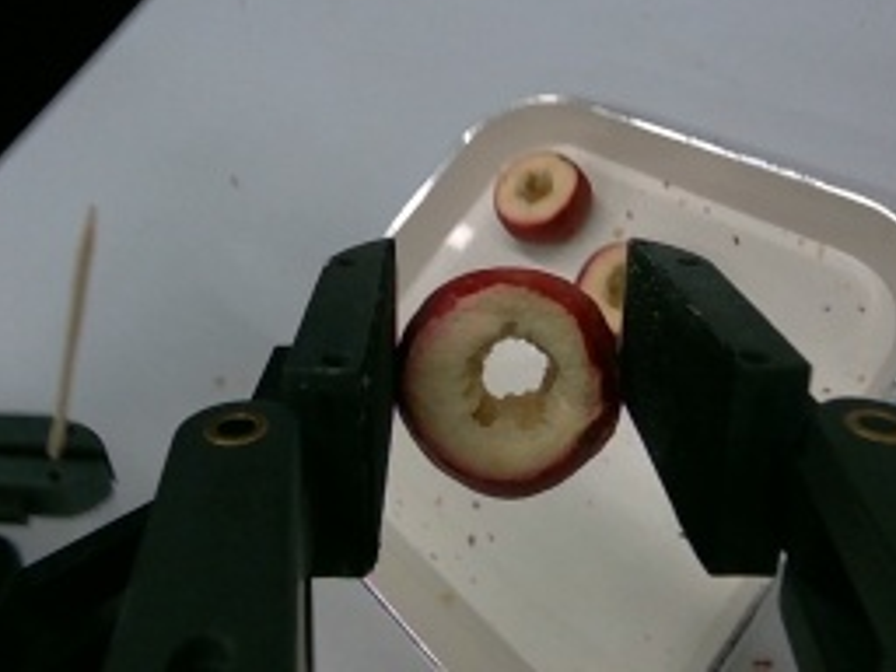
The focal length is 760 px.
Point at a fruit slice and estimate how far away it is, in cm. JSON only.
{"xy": [505, 439], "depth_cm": 8.2}
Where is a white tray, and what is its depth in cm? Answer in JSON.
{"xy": [554, 579], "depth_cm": 18.9}
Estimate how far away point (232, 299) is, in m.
0.30
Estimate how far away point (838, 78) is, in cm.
22.4
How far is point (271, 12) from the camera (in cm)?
40.7
